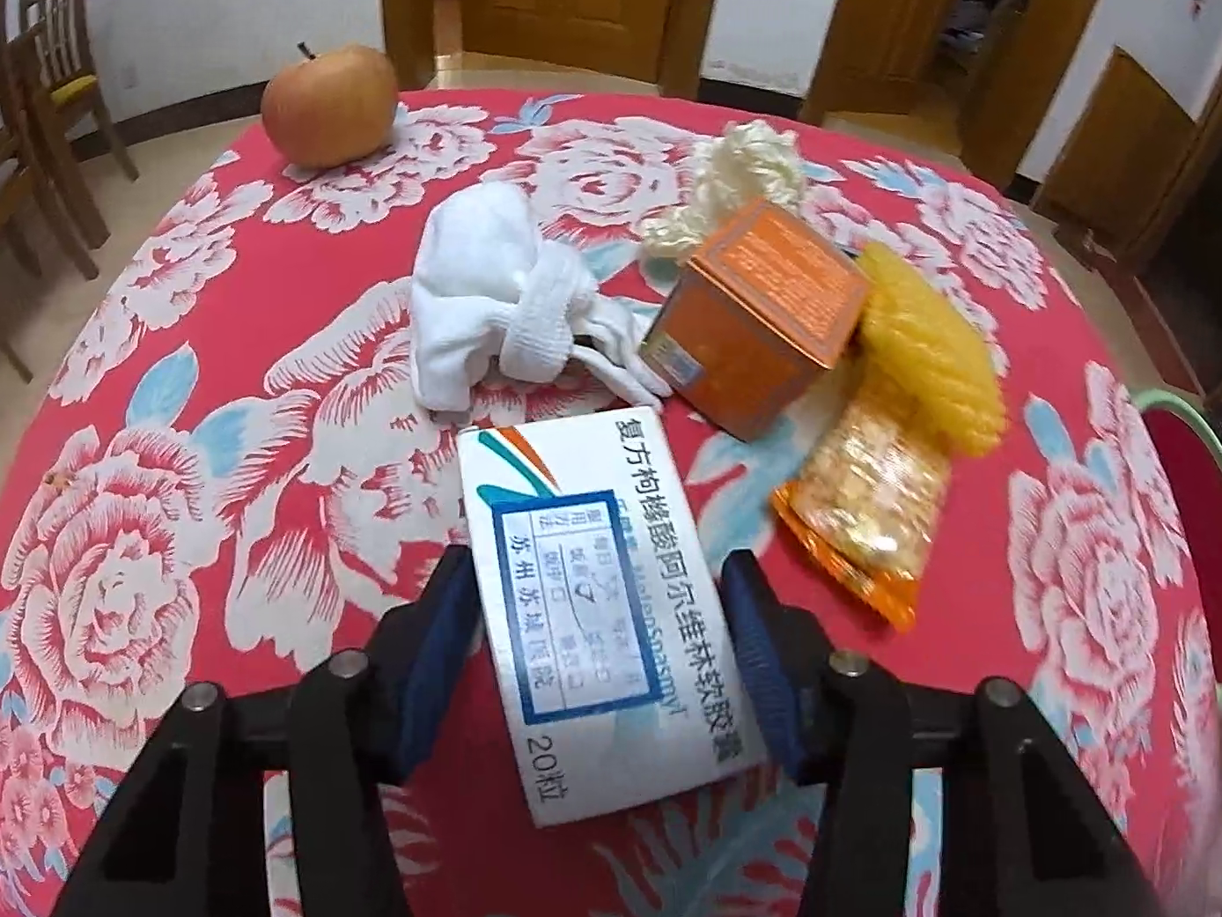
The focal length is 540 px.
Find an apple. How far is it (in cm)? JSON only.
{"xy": [331, 101], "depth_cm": 19.2}
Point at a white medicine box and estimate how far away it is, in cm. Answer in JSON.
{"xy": [590, 585], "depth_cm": 10.8}
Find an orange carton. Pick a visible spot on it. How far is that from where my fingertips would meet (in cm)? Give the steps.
Where the fingertips would meet: at (605, 561), depth: about 13.1 cm
Orange carton: at (754, 316), depth: about 12.4 cm
Ahead = object depth - fingertip depth = 12.4 - 13.1 = -0.7 cm
Right of the fingertips: about 3.6 cm
Down from the fingertips: about -5.9 cm
Straight-line distance = sqrt(ahead^2 + right^2 + down^2) = sqrt((-0.7)^2 + 3.6^2 + (-5.9)^2) = 6.9 cm
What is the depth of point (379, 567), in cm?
12.6
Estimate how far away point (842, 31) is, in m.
1.23
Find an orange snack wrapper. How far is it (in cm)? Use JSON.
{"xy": [867, 514], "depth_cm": 13.0}
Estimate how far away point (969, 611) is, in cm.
13.3
